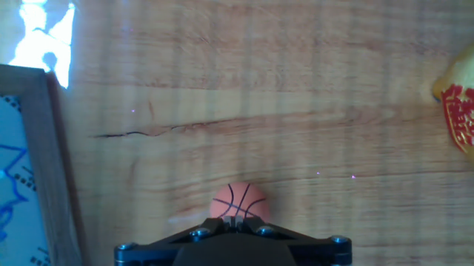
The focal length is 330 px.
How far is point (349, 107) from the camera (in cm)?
38.7
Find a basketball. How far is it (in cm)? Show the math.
Location: (239, 200)
Opposite edges: (212, 198), (268, 203)
Span in the image = √((268 - 212)² + (203 - 198)²) = 56 px
Physical span ≈ 5.8 cm
Distance = focal length · physical span / span in the image = 330 · 5.8 / 56 = 34.2 cm
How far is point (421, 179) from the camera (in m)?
0.387
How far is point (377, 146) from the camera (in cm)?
38.7
